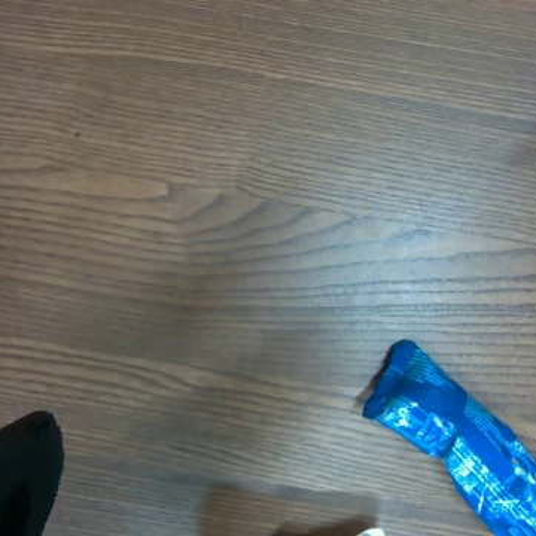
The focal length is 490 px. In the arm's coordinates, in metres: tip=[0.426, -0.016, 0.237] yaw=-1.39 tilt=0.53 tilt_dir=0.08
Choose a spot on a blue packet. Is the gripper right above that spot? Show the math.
Blue packet: at (419, 402)
Going straight down, the gripper lands at: (289, 343)
Gap right in the picture ≈ 0.082 m
Gap up in the picture ≈ -0.035 m
Picture right, in the arm's axes = (cos(yaw), sin(yaw)) = (cos(-1.39), sin(-1.39)) = (0.180, -0.984)
Picture up, in the arm's axes = (-sin(yaw), cos(yaw)) = (0.984, 0.180)
Move = gap right × picture right + gap up × picture up = 0.082 × (0.180, -0.984) + (-0.035) × (0.984, 0.180) = (-0.020, -0.087) m
Target = tip + move = (0.426, -0.016) + (-0.020, -0.087) = (0.406, -0.103) m
Distance to move = √((-0.020)² + (-0.087)²) = 0.089 m
Lined up (within 0.02 m)? 0.089 ≥ 0.02, so no
